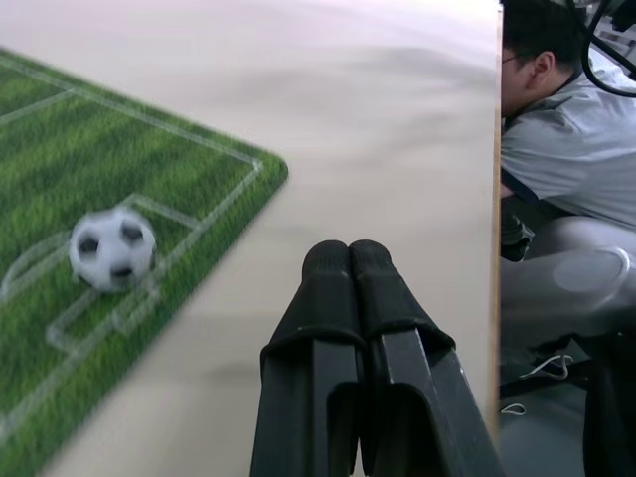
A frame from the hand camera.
Check which of the ball @ (112, 247) and the person @ (566, 130) is farther from the camera.
=> The person.
What's the depth to the spot at (39, 186)? A rough figure will do.
=> 15 cm.
Estimate the camera's range to the spot at (463, 261). A rough figure will do.
=> 16 cm.
In this picture, how far from the camera is the spot at (90, 356)? A rough figure will do.
=> 11 cm.
Estimate how far the person @ (566, 130) lies from the ball @ (112, 247) in the physical scene. A rough figure will do.
=> 92 cm.
What distance is the spot at (31, 210) from the camera at? A rough figure will do.
=> 14 cm.
Let me know the depth of the spot at (114, 427). A rough figure will do.
=> 10 cm.
How far is the spot at (463, 261) from the spot at (31, 210)? A rough figure will do.
=> 17 cm.
